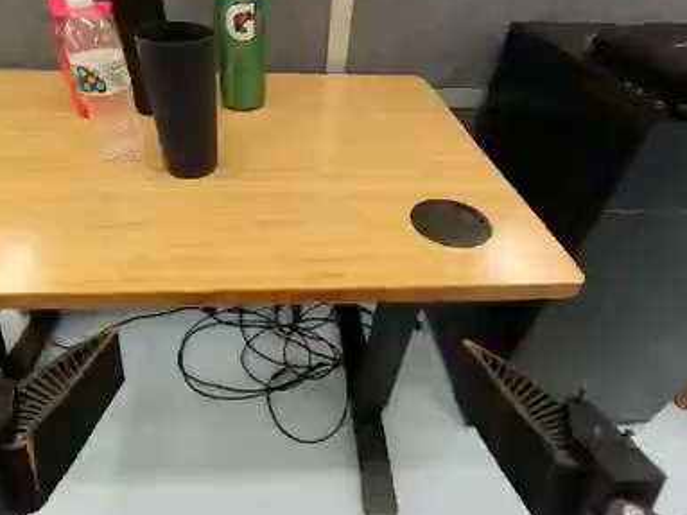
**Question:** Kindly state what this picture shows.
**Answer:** The picture shows a robot gripper's view of a wooden table with bottles and a black cup on it, in an indoor space with a pale floor.

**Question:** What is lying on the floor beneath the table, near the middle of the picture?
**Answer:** Tangled black cables

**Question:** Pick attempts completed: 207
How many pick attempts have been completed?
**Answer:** A total of 207 pick attempts have been completed.

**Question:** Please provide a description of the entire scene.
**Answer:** A light wooden table with dark metal legs holds several drink containers near its left and back side, and a round black disc lies toward its right corner. Tangled black cables rest on the pale floor beneath it, and large dark objects stand to the right. Two black gripper fingers are visible at the lower left and lower right of the view.

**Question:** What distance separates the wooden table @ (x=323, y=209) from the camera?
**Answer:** Its depth is about 0.517 meters.

